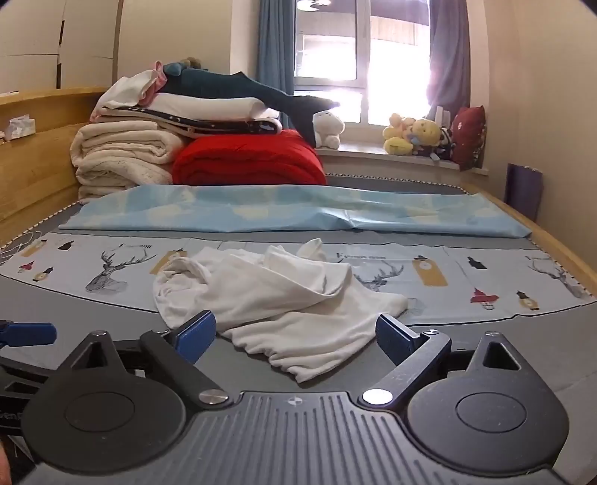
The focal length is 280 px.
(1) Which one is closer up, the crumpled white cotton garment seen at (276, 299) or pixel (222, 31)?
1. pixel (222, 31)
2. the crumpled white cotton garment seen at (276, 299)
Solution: 2.
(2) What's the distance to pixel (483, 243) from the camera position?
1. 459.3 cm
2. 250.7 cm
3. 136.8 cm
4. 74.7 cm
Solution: 4.
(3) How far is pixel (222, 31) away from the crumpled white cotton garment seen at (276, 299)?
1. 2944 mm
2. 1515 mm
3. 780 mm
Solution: 2.
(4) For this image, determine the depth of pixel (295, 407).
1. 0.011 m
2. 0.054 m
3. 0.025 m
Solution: 2.
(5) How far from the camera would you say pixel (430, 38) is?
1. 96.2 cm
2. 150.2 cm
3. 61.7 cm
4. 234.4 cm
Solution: 2.
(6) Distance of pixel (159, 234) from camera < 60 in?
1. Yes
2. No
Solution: 1.
